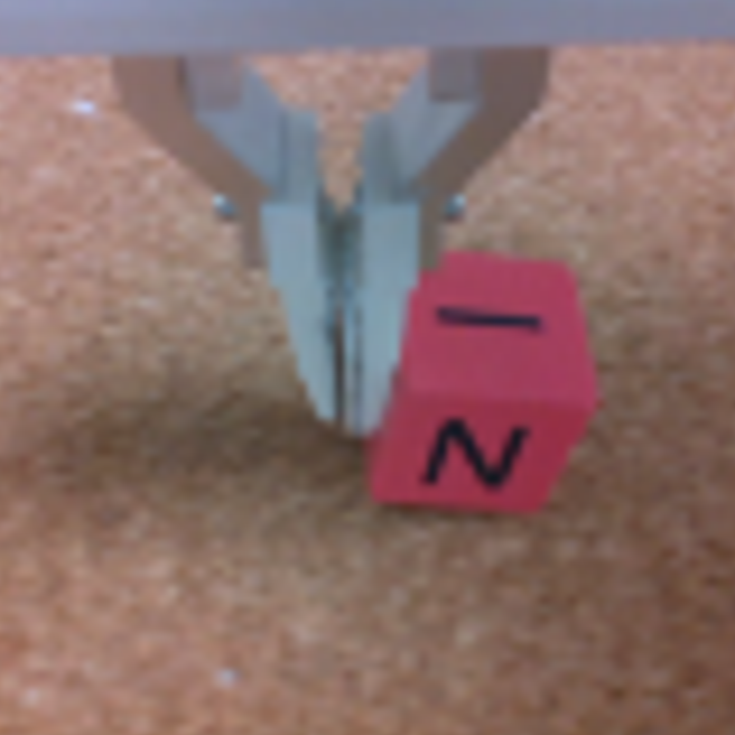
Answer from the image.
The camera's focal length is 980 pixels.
What depth does the camera see pixel (x=218, y=730) at (millimeters)? A rough figure will do. Answer in a sentence. Its depth is about 164 millimeters.
How far does pixel (x=153, y=553) lie from the point of view of this shot (millimeters)? A rough figure will do. Tell me briefly. Roughly 184 millimeters from the viewpoint.
Need depth of pixel (x=451, y=386) from the camera. Answer in millimeters. A rough figure will do. Answer in a sentence. I'd say 227 millimeters.
What's the range from the camera to pixel (x=665, y=423) (millimeters)? A rough figure will do. Tell me briefly. Maybe 203 millimeters.
How far into the scene is pixel (x=730, y=581), counting from the camera (millimeters)? A rough figure will do. Tell me briefly. Maybe 181 millimeters.
what depth is pixel (x=367, y=469) at
Answer in millimeters. A rough figure will do. Tell me briefly. Estimated at 195 millimeters.
